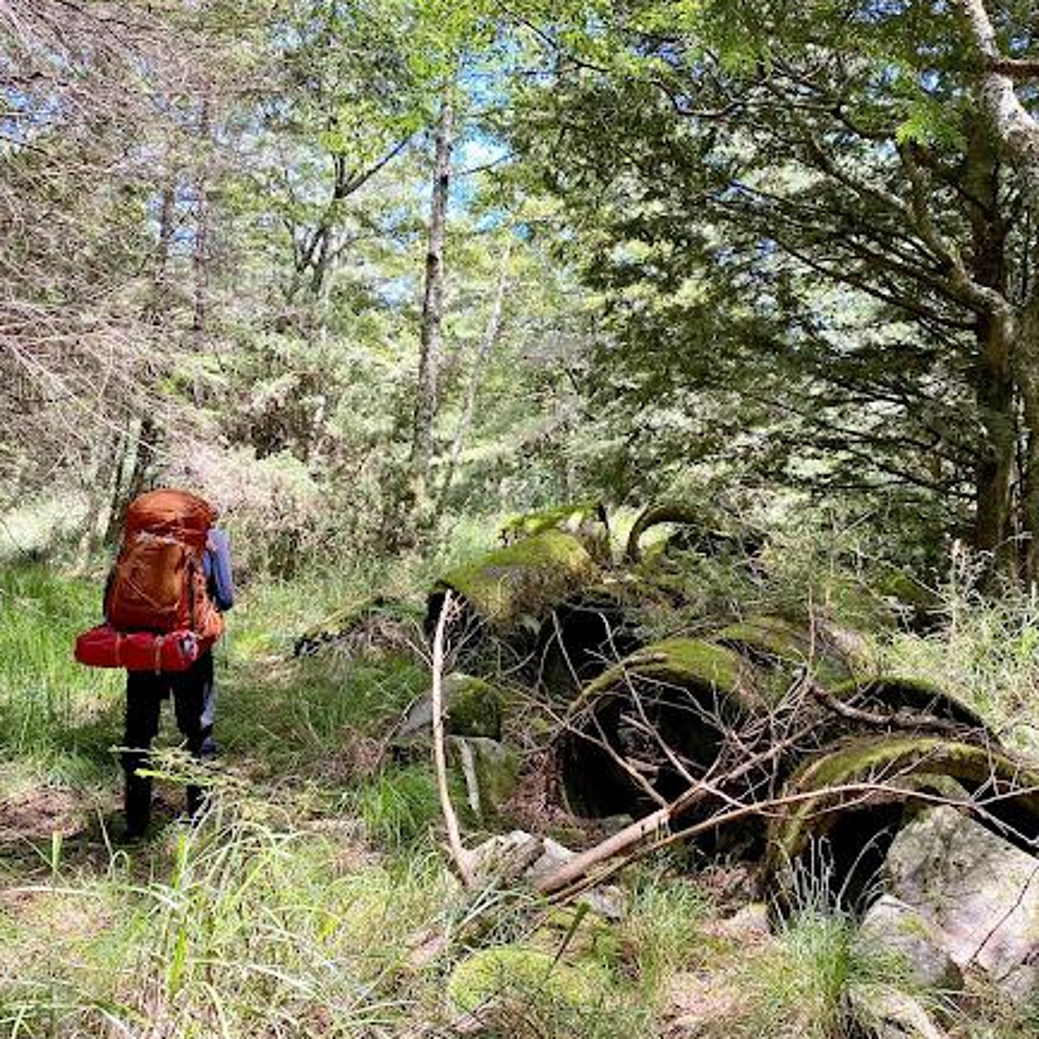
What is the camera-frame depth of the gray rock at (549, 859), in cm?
373.1
